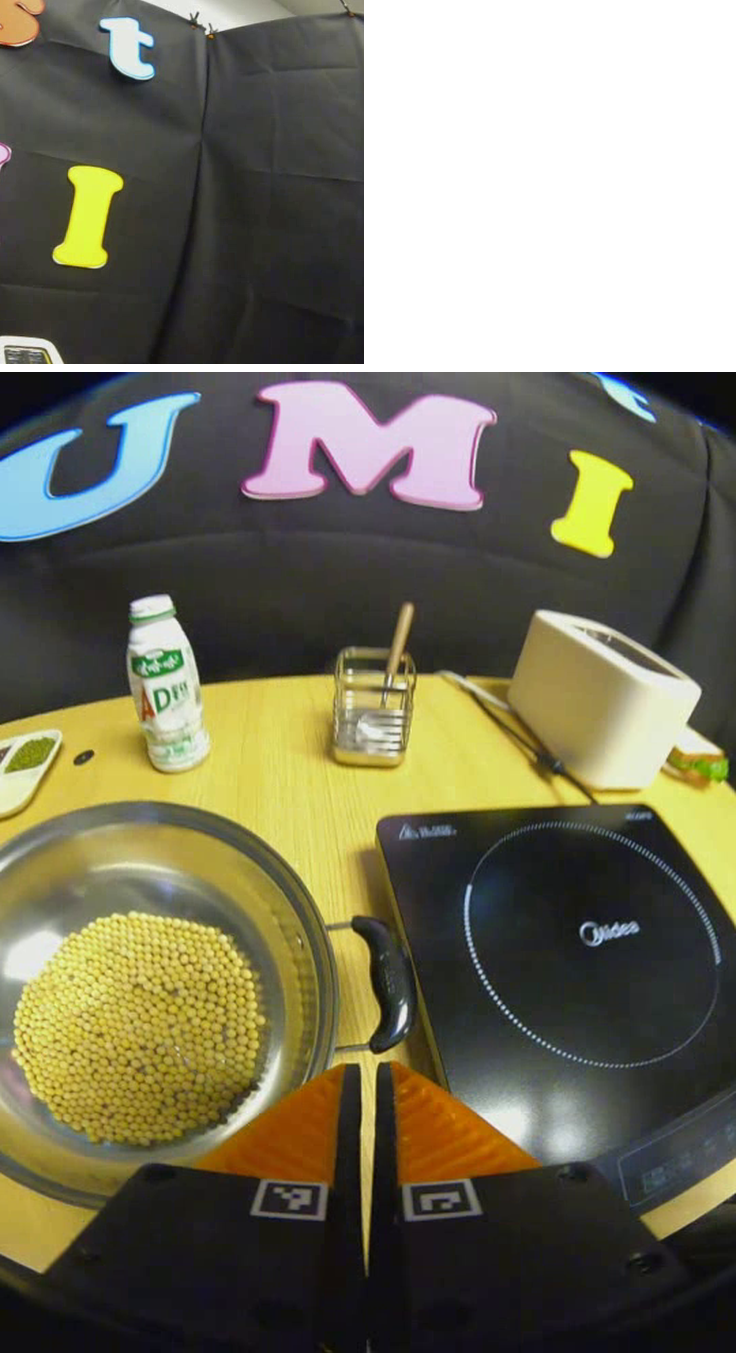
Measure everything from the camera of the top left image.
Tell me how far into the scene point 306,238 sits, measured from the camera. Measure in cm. 95.9 centimetres from the camera.
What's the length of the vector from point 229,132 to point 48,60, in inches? Straight line: 26.6 inches.
